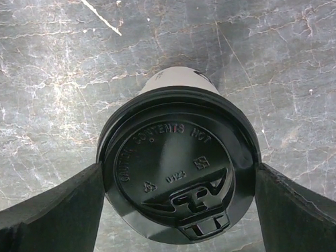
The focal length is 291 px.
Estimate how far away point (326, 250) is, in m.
0.074
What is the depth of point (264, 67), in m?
0.242
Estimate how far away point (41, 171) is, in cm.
28.6
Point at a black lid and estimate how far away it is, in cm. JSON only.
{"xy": [177, 166], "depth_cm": 14.4}
